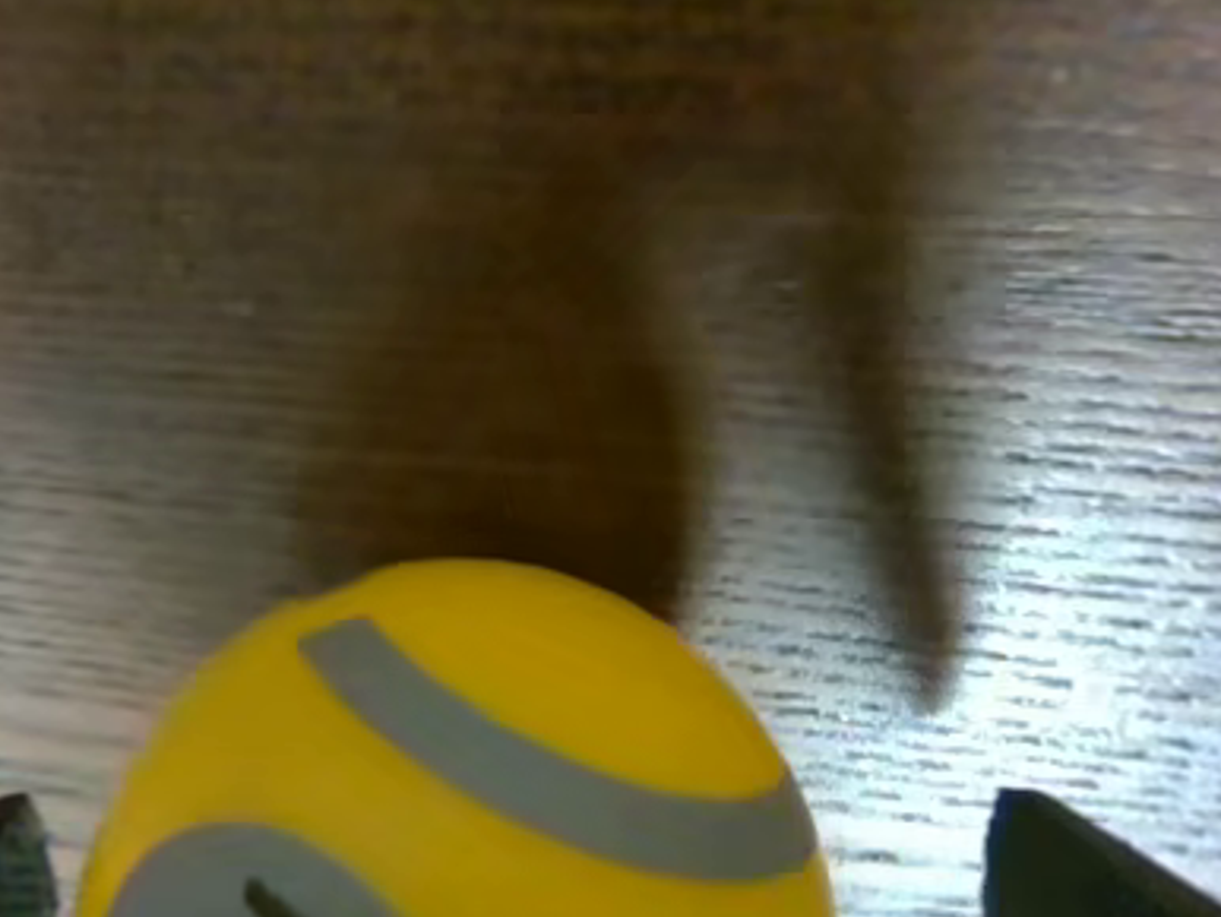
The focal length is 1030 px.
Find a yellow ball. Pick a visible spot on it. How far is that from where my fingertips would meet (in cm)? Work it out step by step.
Where the fingertips would meet: pixel (488, 853), depth ≈ 9.5 cm
Yellow ball: pixel (453, 842), depth ≈ 6.3 cm
Forward = object depth - fingertip depth = 6.3 - 9.5 = -3.2 cm
Right of the fingertips ≈ -0.2 cm
Down from the fingertips ≈ -1.2 cm
Total distance = √(forward² + right² + down²) = √((-3.2)² + (-0.2)² + (-1.2)²) = 3.4 cm
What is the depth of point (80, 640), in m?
0.12
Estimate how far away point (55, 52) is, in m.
0.09
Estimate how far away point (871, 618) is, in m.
0.10
